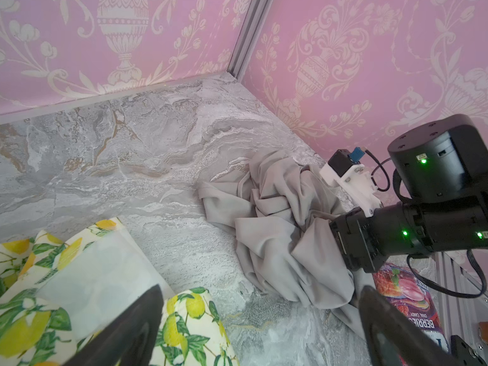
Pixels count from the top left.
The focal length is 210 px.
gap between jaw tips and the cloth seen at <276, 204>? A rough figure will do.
Around 0.21 metres to the cloth seen at <276, 204>.
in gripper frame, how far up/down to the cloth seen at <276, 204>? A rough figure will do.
Go 0.08 metres down.
